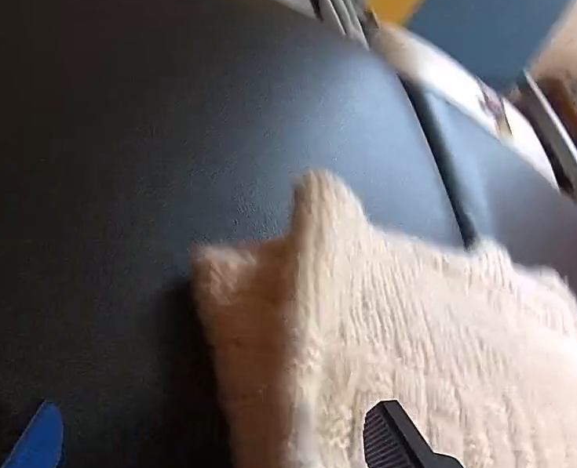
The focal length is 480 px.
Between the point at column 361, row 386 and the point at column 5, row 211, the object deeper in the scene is the point at column 361, row 386.
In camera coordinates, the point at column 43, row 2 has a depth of 23.5 cm.
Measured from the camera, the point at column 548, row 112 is 105.0 cm away.
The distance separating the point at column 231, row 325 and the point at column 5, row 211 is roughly 9.3 cm.
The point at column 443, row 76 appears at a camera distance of 83.4 cm.
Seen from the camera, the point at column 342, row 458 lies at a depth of 15.6 cm.
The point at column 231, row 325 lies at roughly 16.4 cm from the camera.
